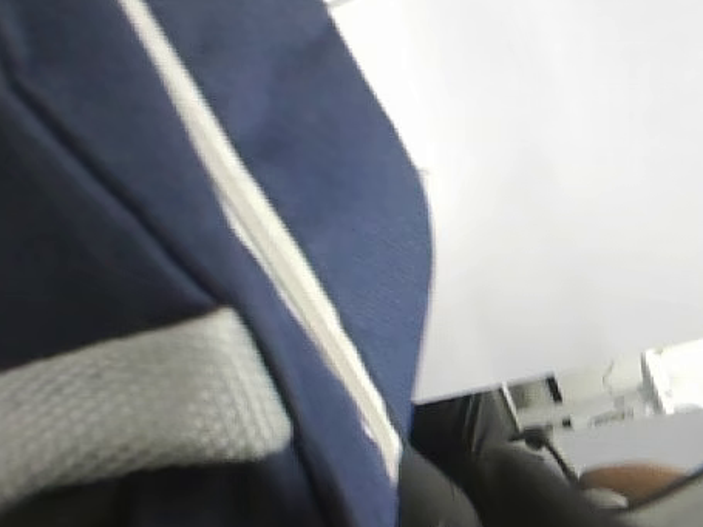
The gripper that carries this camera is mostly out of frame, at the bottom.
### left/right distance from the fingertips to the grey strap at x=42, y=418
Left by 3.5 centimetres

